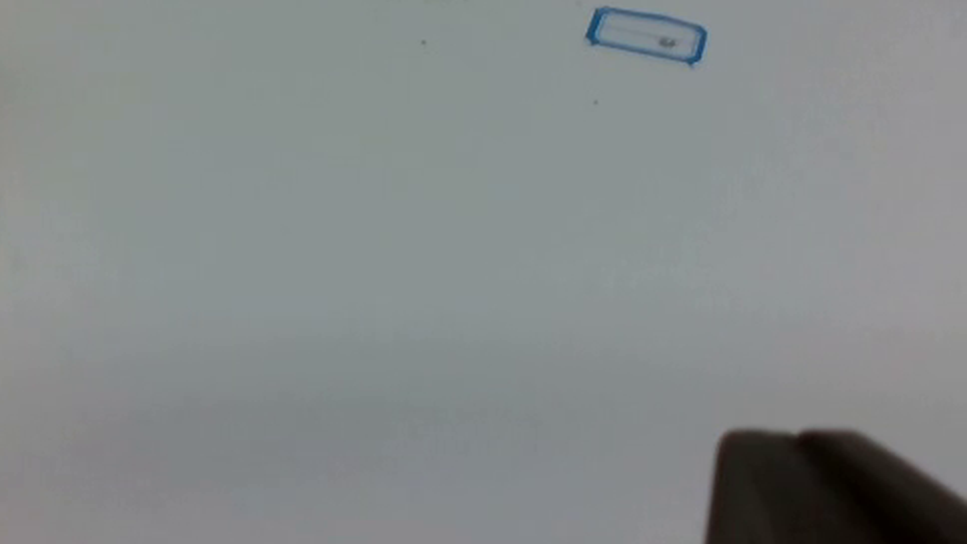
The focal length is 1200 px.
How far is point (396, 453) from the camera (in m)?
0.278
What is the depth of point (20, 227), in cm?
32.6
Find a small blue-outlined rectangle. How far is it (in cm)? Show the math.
Pixel: (640, 33)
Opposite edges: (591, 22), (704, 45)
Size in pixels = sqrt((704 - 591)^2 + (45 - 22)^2) = 115 px
Physical size: about 3.7 cm
Depth = focal length * physical size / size in pixels = 1200 * 3.7 / 115 = 38.6 cm
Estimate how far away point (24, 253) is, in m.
0.319
